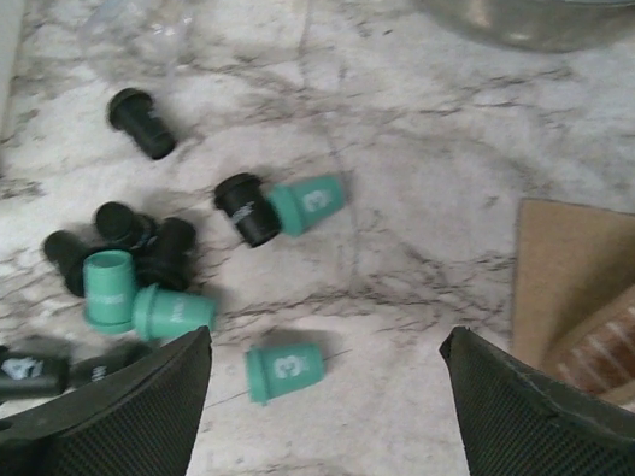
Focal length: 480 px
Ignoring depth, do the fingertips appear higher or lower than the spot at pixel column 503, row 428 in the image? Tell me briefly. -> In the image, the fingertips appear higher than the spot at pixel column 503, row 428.
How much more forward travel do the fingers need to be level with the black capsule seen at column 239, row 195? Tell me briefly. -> Approx. 15.4 cm.
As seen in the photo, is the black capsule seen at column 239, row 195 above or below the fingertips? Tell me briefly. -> In the photo, the black capsule seen at column 239, row 195 is above the fingertips.
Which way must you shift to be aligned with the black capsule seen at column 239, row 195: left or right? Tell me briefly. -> Looks like left.
